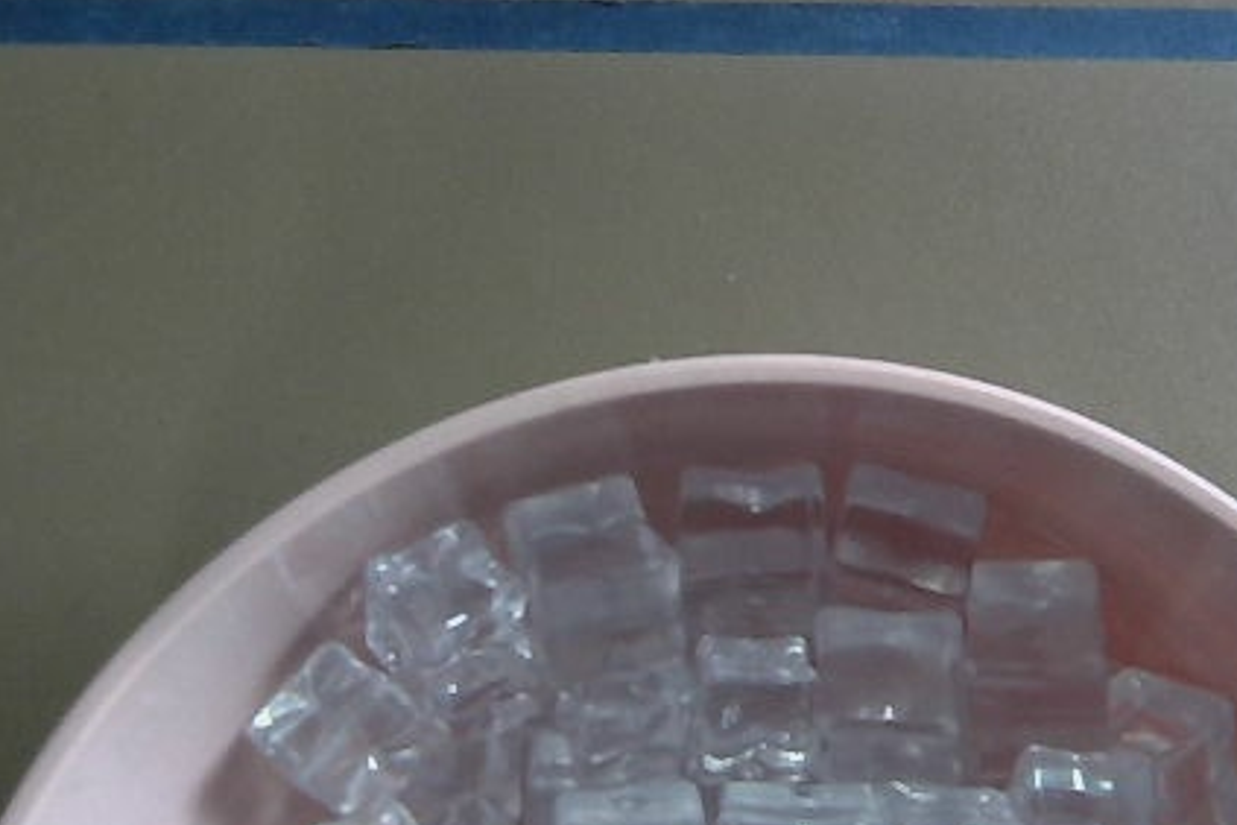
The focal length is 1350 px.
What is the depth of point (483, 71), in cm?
25.9
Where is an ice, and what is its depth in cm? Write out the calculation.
Pixel: (340, 726)
Endpoints: (289, 678), (399, 788)
Size in pixels = sqrt((399 - 289)^2 + (788 - 678)^2) = 156 px
Real size: about 2.4 cm
Depth = focal length * real size / size in pixels = 1350 * 2.4 / 156 = 20.8 cm
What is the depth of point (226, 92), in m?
0.256
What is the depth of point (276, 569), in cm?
17.0
